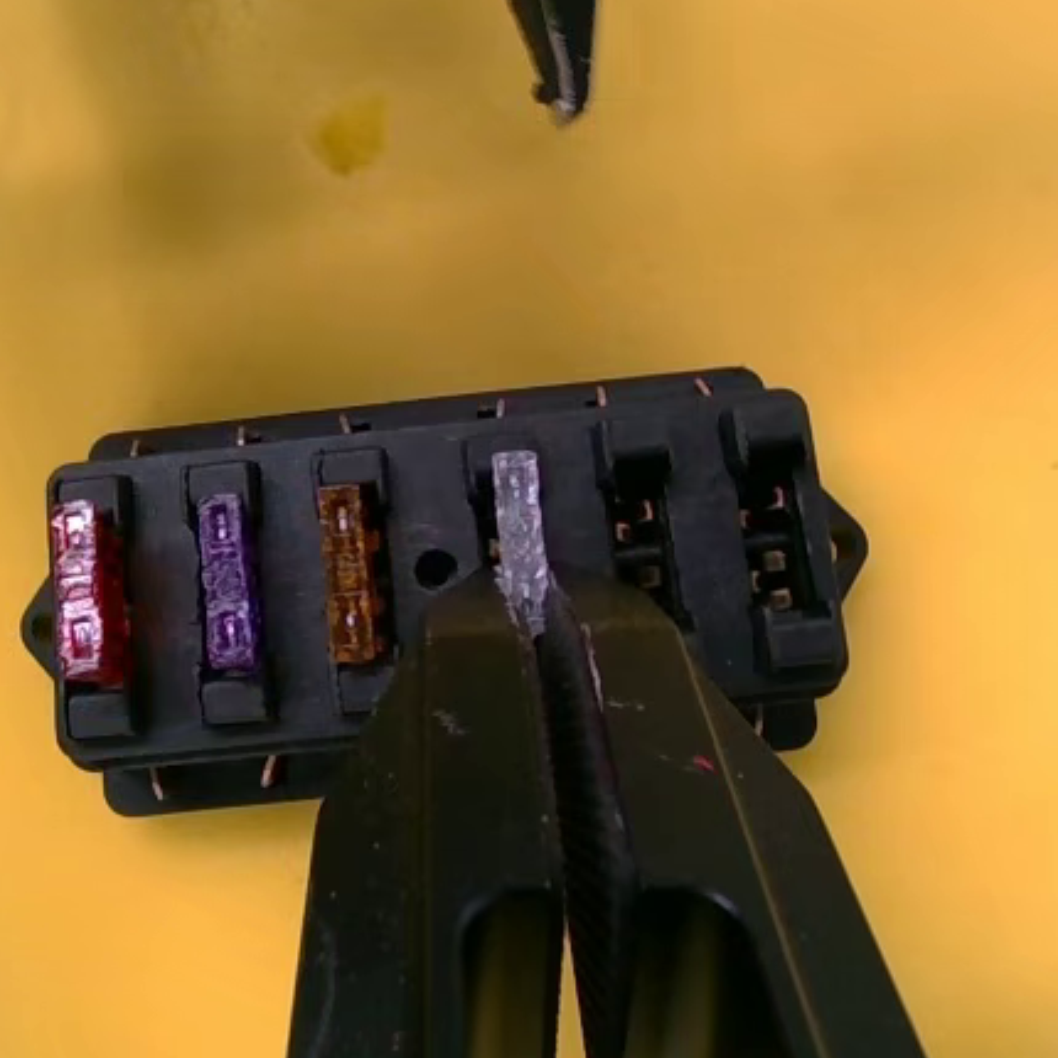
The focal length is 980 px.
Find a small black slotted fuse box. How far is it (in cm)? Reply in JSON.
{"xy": [249, 567], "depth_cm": 10.6}
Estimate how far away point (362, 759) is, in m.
0.07
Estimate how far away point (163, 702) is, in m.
0.11
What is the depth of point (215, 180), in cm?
14.6
